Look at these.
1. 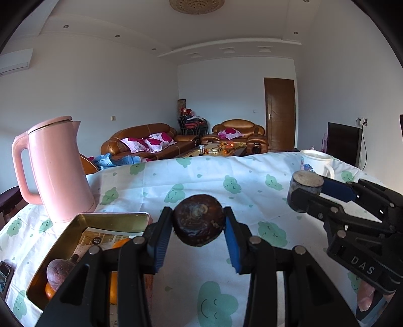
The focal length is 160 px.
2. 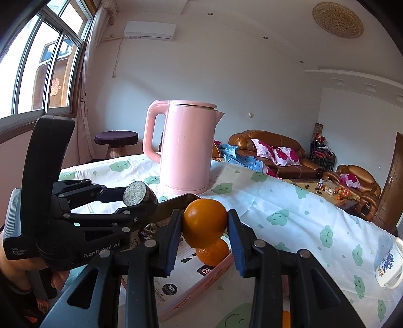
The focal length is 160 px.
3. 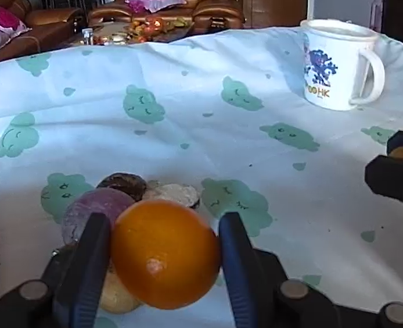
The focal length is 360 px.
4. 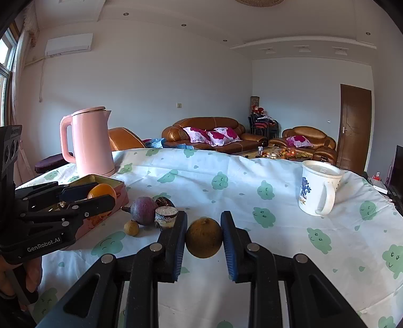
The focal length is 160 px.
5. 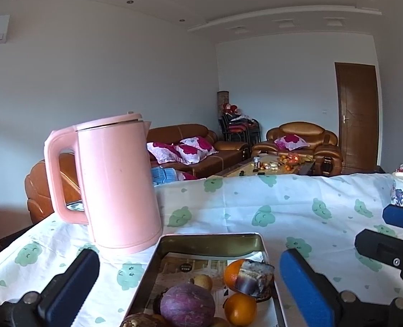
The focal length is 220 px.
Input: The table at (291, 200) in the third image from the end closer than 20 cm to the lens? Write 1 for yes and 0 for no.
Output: 0
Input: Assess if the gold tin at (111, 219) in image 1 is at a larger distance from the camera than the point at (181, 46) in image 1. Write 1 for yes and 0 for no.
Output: 0
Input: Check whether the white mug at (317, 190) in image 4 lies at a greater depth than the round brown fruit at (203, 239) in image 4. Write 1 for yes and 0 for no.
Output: 1
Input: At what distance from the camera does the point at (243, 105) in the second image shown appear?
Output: 262 cm
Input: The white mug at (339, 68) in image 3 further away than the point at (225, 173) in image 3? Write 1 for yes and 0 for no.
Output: 1
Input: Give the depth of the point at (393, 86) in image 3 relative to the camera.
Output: 43 cm
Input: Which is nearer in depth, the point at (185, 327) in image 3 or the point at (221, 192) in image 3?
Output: the point at (185, 327) in image 3
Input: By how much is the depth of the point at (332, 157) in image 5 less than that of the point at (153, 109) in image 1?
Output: 54 cm
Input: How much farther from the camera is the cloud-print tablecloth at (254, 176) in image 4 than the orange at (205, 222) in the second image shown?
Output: 30 cm
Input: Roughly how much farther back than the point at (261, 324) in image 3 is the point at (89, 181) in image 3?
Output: 21 cm
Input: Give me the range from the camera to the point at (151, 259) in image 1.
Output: 7 cm
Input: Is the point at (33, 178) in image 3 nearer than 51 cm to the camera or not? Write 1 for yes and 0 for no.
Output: 1
